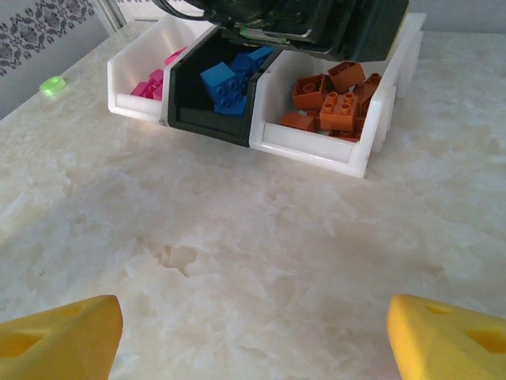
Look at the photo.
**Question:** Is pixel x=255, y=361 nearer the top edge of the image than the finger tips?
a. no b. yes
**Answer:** a. no

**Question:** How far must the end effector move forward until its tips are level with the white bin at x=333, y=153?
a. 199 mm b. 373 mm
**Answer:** a. 199 mm

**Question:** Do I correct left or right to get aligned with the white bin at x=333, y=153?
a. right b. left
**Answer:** a. right

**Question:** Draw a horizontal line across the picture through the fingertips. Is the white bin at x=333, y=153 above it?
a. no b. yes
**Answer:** b. yes

